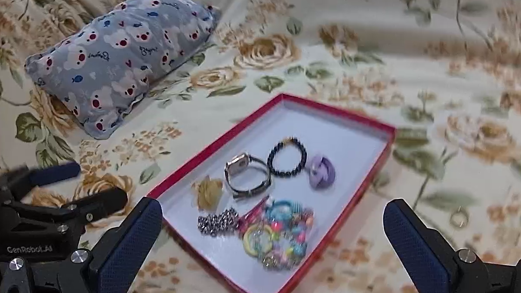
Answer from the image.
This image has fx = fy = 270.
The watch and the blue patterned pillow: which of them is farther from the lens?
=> blue patterned pillow
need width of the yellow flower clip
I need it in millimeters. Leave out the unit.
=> 36
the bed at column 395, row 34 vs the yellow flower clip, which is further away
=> bed
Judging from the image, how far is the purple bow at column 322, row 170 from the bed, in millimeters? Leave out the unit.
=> 404
